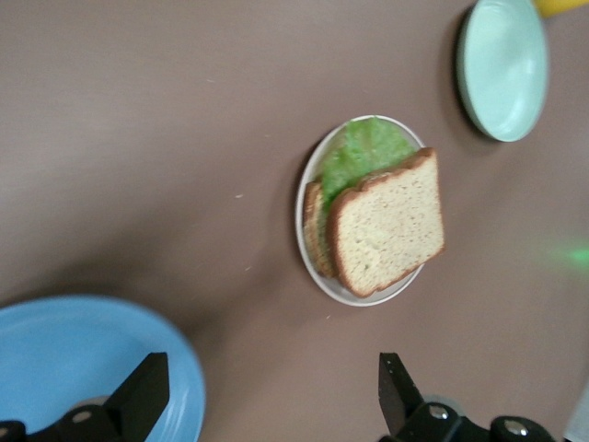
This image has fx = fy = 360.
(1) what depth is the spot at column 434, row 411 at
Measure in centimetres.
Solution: Roughly 10.4 centimetres
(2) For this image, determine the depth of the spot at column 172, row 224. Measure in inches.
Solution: Roughly 11.6 inches
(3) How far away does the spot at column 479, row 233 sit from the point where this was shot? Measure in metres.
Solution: Roughly 0.522 metres
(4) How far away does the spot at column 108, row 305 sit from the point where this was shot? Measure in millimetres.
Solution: Roughly 257 millimetres
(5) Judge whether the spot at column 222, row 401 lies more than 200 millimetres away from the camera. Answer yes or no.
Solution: Yes
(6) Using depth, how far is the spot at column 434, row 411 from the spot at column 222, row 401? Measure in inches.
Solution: Roughly 10.9 inches
